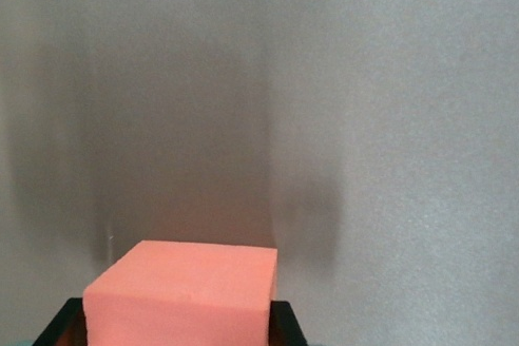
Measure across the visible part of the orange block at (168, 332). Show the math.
Actual size: about 6.1 cm
Edge pixels: (88, 332), (267, 332)
Size in the image = 267 - 88 = 179 px
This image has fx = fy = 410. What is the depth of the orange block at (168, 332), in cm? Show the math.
Depth = focal length * actual size / size in the image = 410 * 6.1 / 179 = 14.0 cm
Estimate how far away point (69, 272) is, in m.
0.20
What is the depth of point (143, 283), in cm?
14.3
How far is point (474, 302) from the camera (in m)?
0.16
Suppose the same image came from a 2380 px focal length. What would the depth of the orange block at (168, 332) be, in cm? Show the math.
Depth = focal length * actual size / size in the image = 2380 * 6.1 / 179 = 81.1 cm
